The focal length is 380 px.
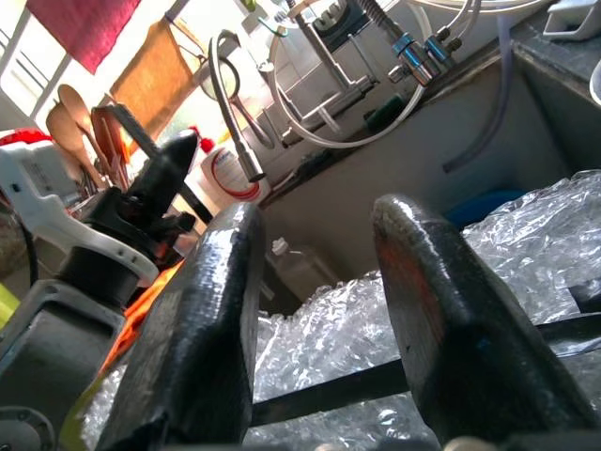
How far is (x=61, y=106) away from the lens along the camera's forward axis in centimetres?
71.4

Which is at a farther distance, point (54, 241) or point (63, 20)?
point (63, 20)

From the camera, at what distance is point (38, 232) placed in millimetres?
224

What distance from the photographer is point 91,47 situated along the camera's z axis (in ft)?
2.364

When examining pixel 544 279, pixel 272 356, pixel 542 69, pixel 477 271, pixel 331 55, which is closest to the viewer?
pixel 477 271

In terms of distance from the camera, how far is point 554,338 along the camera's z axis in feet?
0.340

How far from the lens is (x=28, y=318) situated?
212mm

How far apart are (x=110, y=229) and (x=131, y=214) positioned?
0.061 ft

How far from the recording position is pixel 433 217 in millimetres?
78

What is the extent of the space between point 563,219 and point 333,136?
0.499 meters

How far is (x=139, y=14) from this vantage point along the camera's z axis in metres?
0.685

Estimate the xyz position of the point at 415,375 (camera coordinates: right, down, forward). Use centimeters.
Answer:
(2.6, 3.4, 8.1)

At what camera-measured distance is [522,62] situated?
388mm

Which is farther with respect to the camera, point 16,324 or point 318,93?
point 318,93

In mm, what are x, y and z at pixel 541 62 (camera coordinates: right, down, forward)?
(217, -139, 330)

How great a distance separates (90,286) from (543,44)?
0.435 metres

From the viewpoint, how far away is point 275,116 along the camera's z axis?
671 mm

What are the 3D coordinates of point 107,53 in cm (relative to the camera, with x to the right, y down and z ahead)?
(-36.5, -32.0, 72.2)

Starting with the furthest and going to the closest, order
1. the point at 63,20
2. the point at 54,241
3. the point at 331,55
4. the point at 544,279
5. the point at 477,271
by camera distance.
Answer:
the point at 63,20
the point at 331,55
the point at 54,241
the point at 544,279
the point at 477,271

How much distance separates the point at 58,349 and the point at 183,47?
594mm

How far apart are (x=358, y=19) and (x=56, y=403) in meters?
0.571

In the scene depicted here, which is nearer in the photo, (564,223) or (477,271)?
(477,271)

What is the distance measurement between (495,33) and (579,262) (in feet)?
1.647
